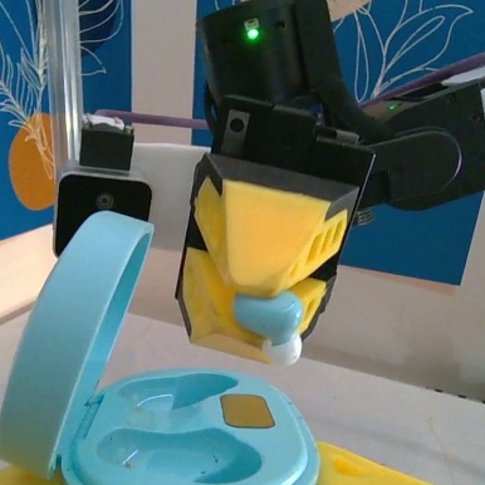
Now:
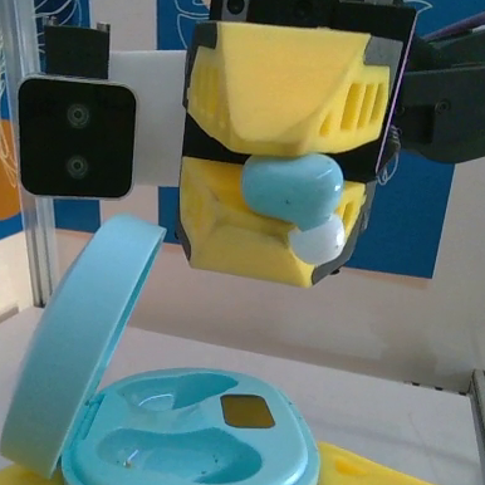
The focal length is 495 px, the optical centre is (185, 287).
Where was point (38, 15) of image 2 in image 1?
[81, 13]
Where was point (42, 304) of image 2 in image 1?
hidden
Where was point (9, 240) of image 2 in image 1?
[43, 230]
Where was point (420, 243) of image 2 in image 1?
[449, 249]
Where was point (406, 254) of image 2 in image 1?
[435, 260]
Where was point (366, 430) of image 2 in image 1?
[384, 432]
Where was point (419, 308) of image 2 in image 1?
[445, 315]
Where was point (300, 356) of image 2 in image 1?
[323, 357]
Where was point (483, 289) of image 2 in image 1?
out of view
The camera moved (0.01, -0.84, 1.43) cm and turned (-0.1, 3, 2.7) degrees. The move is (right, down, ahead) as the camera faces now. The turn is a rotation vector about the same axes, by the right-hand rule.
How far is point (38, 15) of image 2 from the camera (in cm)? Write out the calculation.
Same point in image 1: (81, 13)
Lens distortion: small
With the camera's turn undone = (81, 13) rotated by (0.1, -3, -2.7) degrees = (40, 14)
Disparity in x = 40 - 38 = 2 px, too small to triangulate
Estimated depth ~ 77.2 cm
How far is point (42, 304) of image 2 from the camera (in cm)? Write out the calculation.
Same point in image 1: hidden, so can't triangulate
Estimated depth ~ 94.9 cm
